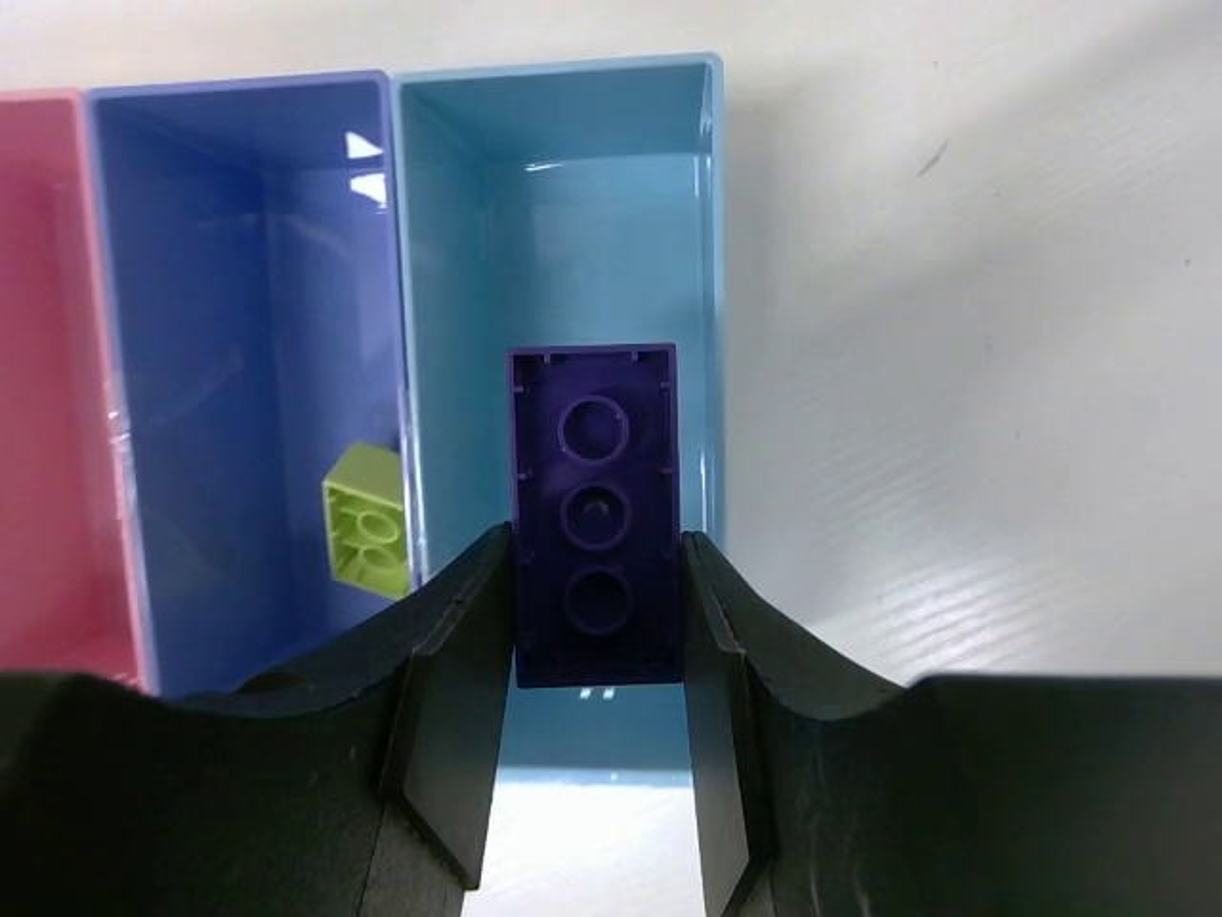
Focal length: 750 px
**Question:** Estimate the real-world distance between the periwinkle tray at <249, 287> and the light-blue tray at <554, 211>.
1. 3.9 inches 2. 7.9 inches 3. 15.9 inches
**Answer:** 1. 3.9 inches

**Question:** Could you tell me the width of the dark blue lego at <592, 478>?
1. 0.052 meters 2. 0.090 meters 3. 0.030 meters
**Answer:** 3. 0.030 meters

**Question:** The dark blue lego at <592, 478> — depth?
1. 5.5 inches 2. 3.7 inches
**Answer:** 1. 5.5 inches

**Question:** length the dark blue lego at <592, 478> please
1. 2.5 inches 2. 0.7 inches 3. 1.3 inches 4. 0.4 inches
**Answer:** 1. 2.5 inches

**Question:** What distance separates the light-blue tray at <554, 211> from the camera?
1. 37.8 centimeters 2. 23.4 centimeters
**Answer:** 2. 23.4 centimeters

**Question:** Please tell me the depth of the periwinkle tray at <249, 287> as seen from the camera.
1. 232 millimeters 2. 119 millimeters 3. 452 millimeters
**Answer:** 1. 232 millimeters

